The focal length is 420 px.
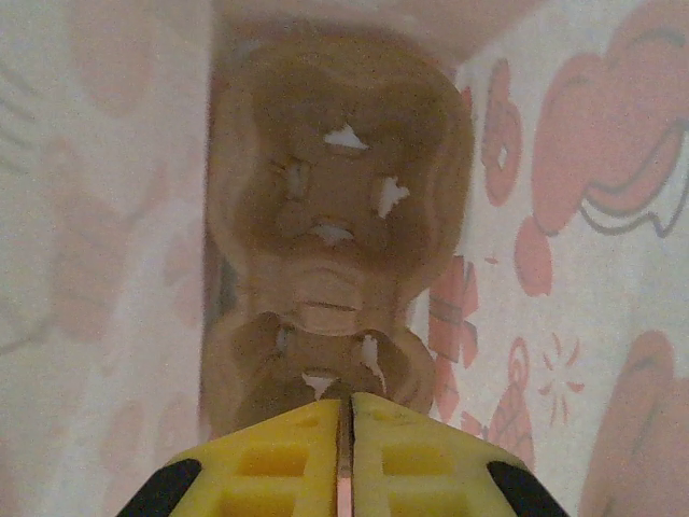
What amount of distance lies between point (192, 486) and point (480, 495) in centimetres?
3.9

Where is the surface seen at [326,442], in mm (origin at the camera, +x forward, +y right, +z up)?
(70, -2, -30)

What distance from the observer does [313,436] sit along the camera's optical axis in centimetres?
7.1

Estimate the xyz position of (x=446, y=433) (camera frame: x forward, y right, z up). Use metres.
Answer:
(0.072, 0.018, -0.030)

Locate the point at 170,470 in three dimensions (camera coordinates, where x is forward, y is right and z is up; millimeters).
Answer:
(62, -25, -31)

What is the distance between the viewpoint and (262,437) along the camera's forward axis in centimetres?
7.1

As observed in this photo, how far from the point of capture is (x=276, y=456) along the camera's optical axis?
7.2 centimetres

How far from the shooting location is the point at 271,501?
0.059m

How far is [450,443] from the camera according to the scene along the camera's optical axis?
69 mm

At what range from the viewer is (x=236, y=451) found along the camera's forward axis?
6.7 cm

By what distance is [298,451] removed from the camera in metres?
0.070

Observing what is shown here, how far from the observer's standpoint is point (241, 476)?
61mm

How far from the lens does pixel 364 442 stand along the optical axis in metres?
0.069
